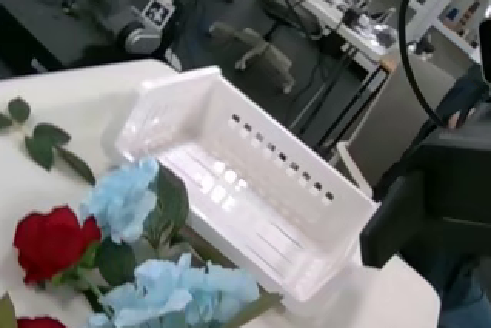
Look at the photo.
**If the camera were level and pointing due north, would the leaf sprig located at (43, 143) be toward the east or west?**
west

**To slide the leaf sprig located at (43, 143) toward the centre of the photo, which side of it should I push, left or right?**
left

**In OpenGL-style texture coordinates with v = 0 at the bottom of the image, which has the greater v, the blue flower located at (120, 205) or the leaf sprig located at (43, 143)?**
the leaf sprig

